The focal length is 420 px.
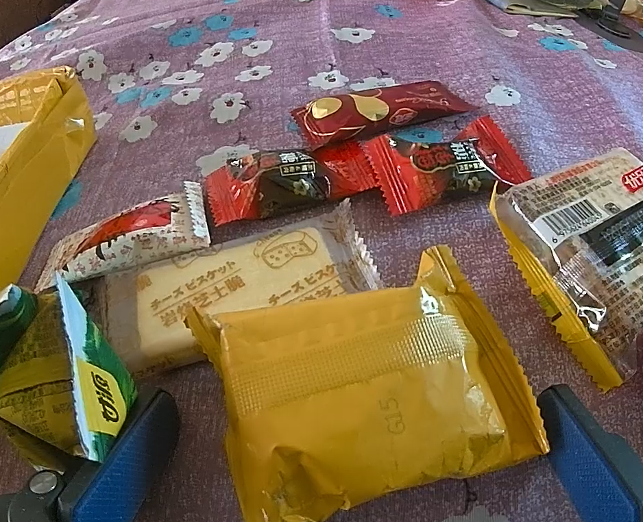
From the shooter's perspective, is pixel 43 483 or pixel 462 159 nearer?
pixel 43 483

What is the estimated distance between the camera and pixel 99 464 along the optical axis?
0.243ft

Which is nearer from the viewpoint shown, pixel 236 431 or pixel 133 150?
pixel 236 431

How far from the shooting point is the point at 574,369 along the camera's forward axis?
0.365 ft

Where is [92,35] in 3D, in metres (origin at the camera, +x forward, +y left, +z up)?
(0.310, 0.216, 0.207)

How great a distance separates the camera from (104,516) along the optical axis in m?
0.068

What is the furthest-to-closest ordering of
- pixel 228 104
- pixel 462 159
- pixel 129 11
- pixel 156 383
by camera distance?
1. pixel 129 11
2. pixel 228 104
3. pixel 462 159
4. pixel 156 383

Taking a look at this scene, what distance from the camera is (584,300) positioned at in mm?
113

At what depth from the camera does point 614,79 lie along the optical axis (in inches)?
8.34

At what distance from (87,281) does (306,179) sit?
90 millimetres

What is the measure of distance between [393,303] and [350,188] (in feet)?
0.215

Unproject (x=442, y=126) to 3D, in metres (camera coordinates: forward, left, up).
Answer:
(0.181, -0.054, 0.062)

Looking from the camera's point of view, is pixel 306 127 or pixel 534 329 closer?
pixel 534 329

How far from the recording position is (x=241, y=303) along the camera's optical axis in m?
0.128

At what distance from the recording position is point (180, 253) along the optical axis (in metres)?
0.141

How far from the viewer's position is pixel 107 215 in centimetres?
16.4

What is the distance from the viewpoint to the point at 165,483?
0.335 ft

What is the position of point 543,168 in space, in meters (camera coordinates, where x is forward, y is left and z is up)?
(0.163, -0.096, 0.041)

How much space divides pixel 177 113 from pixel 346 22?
5.38 inches

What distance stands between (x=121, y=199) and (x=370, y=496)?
153mm

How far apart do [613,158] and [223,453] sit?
0.183m

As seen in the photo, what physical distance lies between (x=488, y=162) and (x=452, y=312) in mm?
86

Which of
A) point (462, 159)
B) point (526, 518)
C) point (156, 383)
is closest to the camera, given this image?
point (526, 518)
